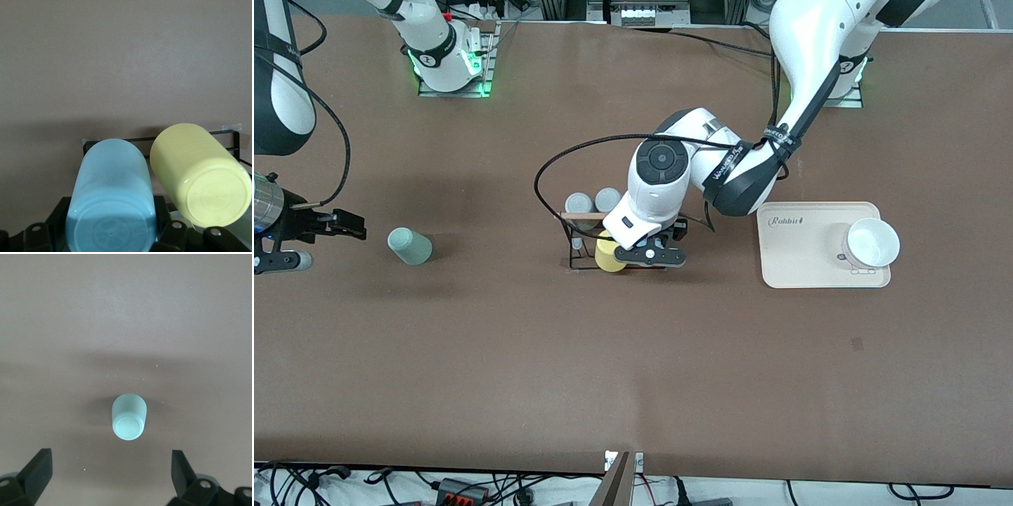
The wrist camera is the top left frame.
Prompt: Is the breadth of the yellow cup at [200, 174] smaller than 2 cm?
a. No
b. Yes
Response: a. No

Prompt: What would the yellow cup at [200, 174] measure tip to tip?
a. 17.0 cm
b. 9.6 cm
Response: b. 9.6 cm

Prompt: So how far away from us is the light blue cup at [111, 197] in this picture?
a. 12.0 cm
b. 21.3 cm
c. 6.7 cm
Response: a. 12.0 cm

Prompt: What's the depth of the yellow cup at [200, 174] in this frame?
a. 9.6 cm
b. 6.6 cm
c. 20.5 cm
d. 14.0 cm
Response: d. 14.0 cm

